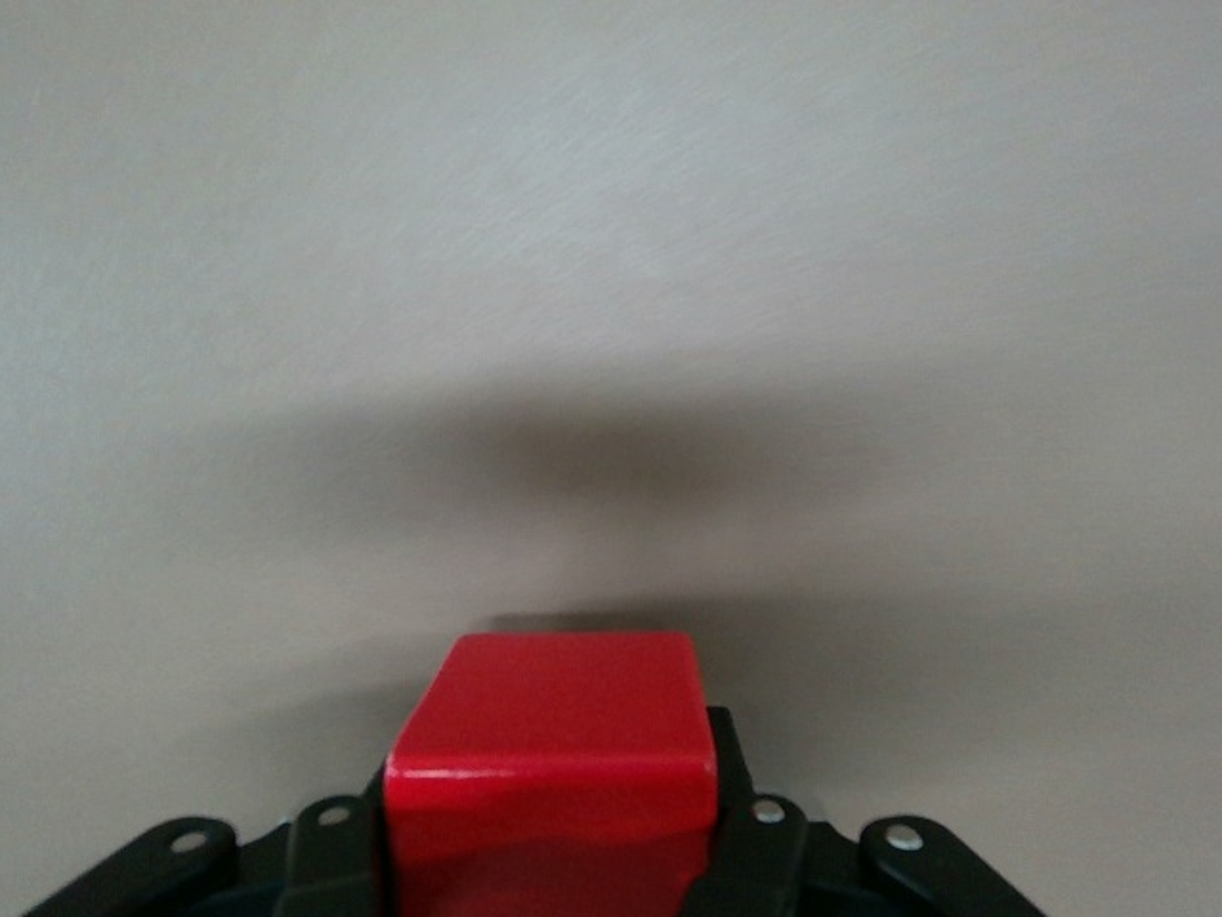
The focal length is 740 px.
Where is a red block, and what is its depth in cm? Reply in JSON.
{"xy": [554, 763], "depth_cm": 10.9}
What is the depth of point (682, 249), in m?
0.149
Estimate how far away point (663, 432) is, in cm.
15.7
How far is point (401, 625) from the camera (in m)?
0.165
